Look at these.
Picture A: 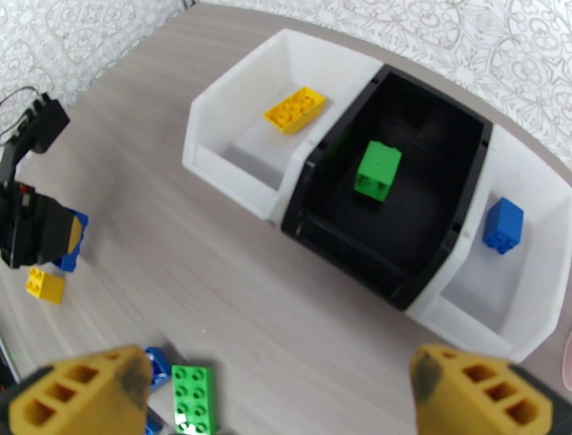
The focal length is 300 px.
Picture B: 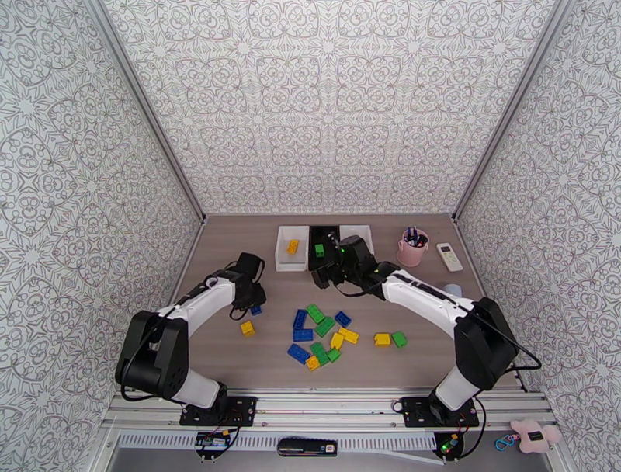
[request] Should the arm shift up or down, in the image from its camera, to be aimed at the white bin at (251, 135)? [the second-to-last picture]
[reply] Up
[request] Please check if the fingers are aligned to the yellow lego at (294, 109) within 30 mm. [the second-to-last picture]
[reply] No
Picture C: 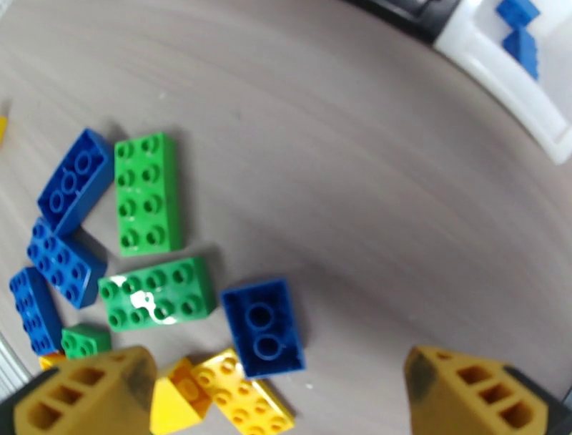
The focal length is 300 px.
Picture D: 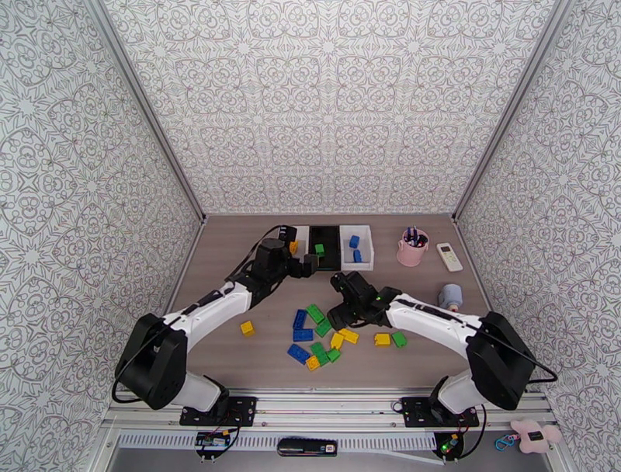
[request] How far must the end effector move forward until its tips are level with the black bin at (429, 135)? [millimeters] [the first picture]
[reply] 221 mm
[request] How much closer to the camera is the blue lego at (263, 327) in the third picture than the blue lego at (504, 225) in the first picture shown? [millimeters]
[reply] 78 mm
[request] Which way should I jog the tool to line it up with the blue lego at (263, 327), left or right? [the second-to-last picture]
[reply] Left
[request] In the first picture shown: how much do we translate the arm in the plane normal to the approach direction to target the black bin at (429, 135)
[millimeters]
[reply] Right by 147 mm and up by 37 mm
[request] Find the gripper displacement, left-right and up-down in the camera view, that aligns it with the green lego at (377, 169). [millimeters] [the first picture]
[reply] Right by 80 mm and up by 9 mm
